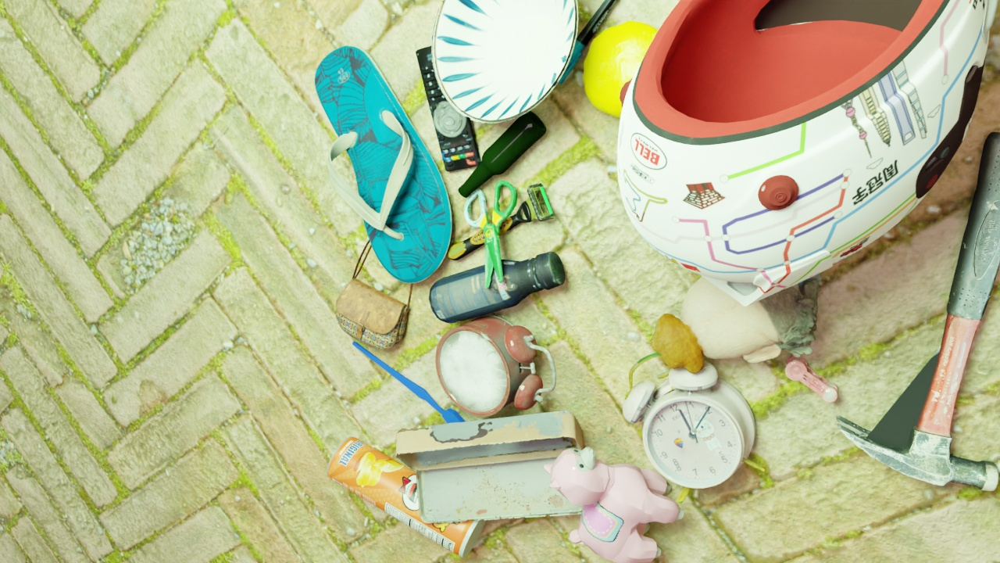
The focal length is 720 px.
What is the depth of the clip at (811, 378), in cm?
72.5
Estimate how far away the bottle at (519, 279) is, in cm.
82.1
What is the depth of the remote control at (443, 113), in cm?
81.7
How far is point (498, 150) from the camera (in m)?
0.783
